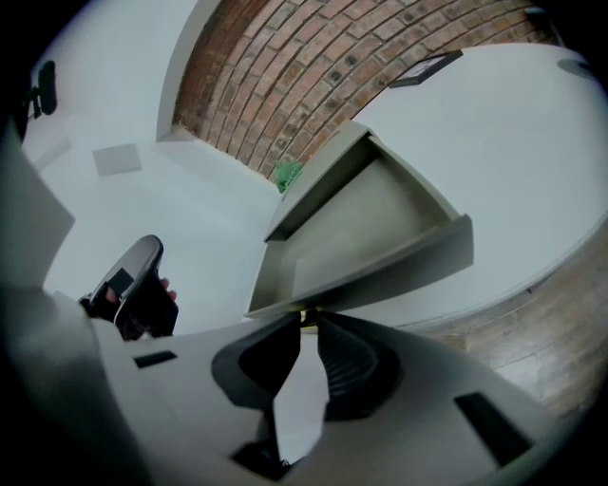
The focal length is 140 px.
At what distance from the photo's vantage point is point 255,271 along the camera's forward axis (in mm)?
572

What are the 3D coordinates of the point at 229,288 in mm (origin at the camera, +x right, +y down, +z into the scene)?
(-293, 172, 480)

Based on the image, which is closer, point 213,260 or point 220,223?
point 213,260

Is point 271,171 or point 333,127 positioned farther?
point 271,171

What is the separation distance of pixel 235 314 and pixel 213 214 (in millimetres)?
422

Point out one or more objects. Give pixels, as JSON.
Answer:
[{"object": "small brass-coloured handle", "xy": [305, 316]}]

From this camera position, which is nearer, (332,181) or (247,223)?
(332,181)

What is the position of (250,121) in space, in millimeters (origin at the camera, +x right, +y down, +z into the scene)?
(-231, -483, 447)

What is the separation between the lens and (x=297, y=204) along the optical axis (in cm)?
19.2

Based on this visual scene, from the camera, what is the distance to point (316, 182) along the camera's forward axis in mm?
164

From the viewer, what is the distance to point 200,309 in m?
0.386

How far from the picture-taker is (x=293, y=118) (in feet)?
1.423

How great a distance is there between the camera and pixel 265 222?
569 millimetres

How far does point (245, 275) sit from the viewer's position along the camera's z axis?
0.539 metres

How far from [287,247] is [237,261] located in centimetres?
40.0

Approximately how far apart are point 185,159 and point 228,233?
0.365 metres

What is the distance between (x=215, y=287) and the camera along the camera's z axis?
1.481 ft

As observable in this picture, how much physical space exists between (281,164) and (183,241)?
0.484 metres
